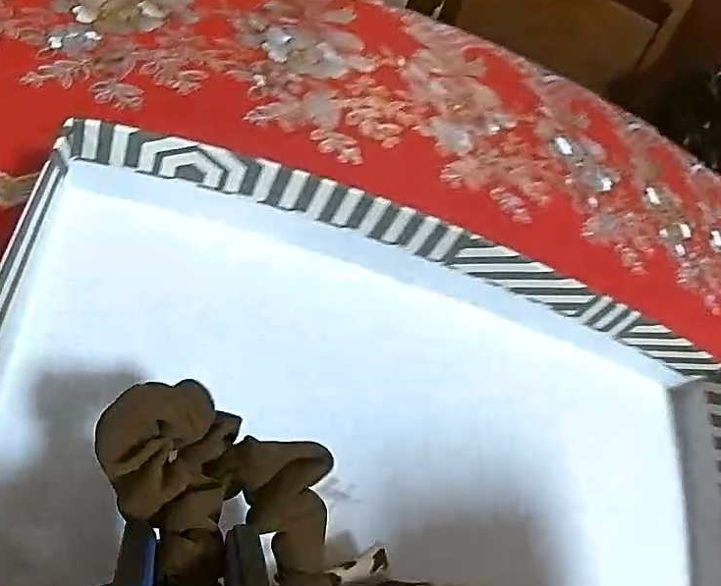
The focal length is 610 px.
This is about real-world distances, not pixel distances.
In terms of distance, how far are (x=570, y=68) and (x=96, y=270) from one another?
2.779 ft

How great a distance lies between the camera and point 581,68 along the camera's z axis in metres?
0.847

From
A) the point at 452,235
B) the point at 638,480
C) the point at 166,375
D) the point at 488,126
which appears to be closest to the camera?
the point at 166,375

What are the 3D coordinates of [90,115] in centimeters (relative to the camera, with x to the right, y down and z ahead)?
(-10.8, -7.9, 23.1)

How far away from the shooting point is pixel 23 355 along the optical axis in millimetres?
160

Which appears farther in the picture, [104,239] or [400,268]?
[400,268]

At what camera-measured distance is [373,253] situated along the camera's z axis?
0.232 m

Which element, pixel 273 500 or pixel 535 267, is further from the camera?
pixel 535 267

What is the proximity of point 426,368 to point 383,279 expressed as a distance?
1.54 inches

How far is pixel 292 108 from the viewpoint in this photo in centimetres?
28.7

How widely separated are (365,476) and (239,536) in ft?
0.293

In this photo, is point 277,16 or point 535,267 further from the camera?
point 277,16

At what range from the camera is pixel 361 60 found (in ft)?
1.127

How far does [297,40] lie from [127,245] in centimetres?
18.9

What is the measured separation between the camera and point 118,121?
23.5cm

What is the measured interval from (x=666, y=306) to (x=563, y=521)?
0.199 m

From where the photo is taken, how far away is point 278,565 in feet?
0.433

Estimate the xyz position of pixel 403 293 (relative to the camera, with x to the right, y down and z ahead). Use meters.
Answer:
(0.017, 0.000, 0.242)

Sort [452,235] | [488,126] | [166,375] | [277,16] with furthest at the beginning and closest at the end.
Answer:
[488,126] > [277,16] > [452,235] > [166,375]

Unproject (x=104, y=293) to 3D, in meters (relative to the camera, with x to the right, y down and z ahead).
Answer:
(-0.082, -0.001, 0.185)

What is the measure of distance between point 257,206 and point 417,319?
7.5 cm

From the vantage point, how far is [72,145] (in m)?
0.182

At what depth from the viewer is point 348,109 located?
1.006 feet
